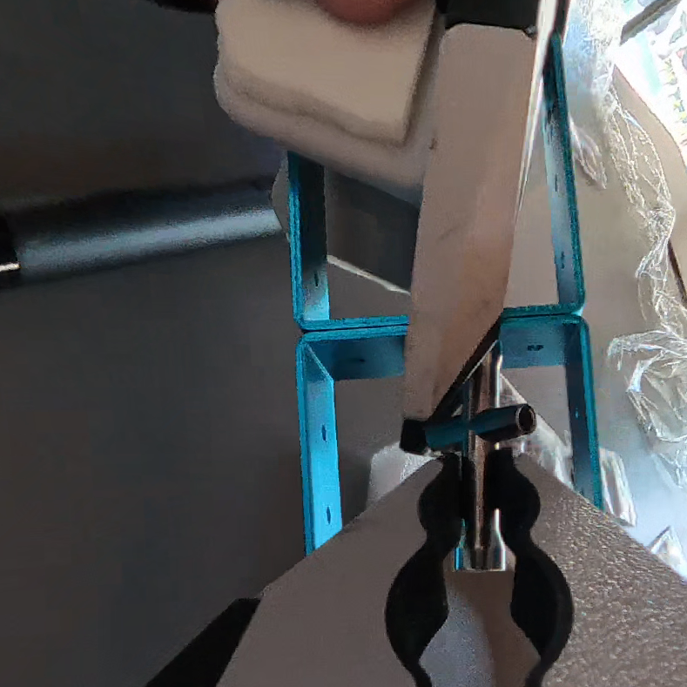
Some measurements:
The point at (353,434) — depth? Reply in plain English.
I'd say 220 millimeters.
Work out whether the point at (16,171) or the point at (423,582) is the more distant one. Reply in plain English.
It's the point at (16,171).
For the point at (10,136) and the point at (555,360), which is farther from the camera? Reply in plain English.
The point at (10,136), by depth.
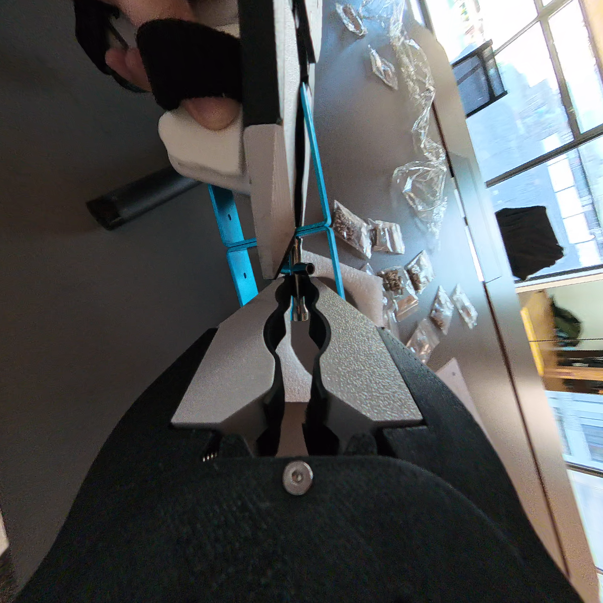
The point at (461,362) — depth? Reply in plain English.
I'd say 357 millimeters.
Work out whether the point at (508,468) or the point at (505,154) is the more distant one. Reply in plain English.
It's the point at (505,154).
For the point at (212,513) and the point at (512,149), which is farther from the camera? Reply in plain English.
The point at (512,149), by depth.
